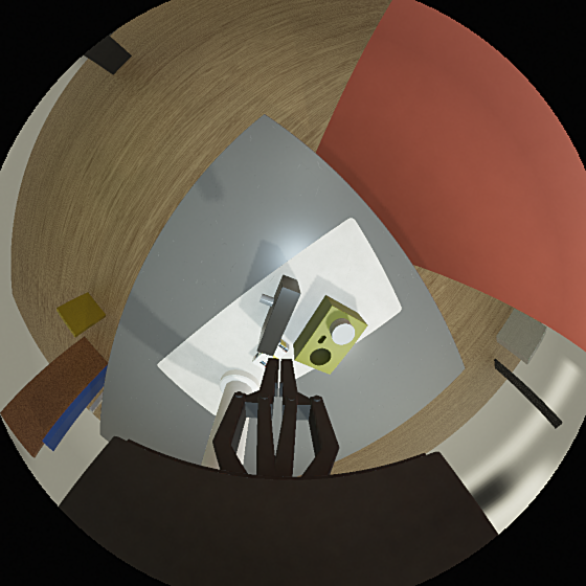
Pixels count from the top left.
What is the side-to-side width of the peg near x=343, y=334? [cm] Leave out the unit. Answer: 3.6
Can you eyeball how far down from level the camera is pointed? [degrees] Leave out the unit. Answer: 72
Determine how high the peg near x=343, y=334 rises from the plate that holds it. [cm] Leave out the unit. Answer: 2.0
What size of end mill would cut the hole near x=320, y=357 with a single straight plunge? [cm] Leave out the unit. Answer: 3.8
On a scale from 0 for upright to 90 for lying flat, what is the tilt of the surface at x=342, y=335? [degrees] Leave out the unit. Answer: 90
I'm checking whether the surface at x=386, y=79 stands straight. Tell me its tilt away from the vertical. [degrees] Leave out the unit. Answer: 0
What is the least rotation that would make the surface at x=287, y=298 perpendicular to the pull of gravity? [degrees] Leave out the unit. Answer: 0
